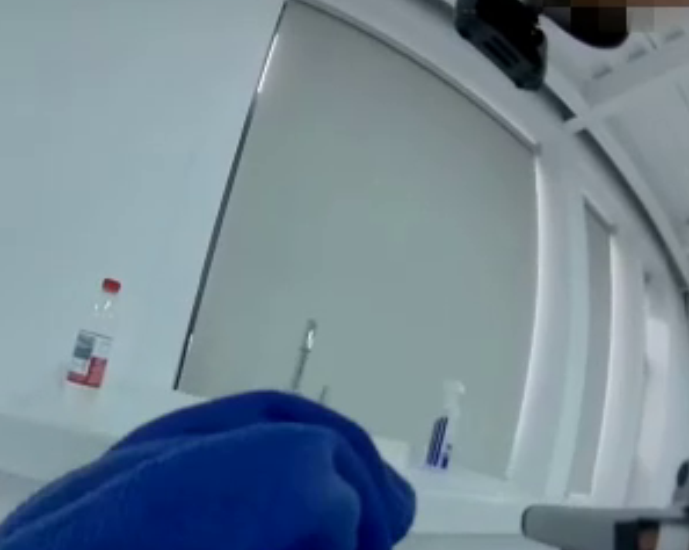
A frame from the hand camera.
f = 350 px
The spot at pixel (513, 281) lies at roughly 167.4 centimetres from the camera.
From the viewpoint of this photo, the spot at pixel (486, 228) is 163.8 centimetres away.
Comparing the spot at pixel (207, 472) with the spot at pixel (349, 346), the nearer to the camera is the spot at pixel (207, 472).
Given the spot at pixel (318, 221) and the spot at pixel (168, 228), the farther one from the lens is the spot at pixel (318, 221).
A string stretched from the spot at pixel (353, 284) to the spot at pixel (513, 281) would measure 88.8 centimetres.
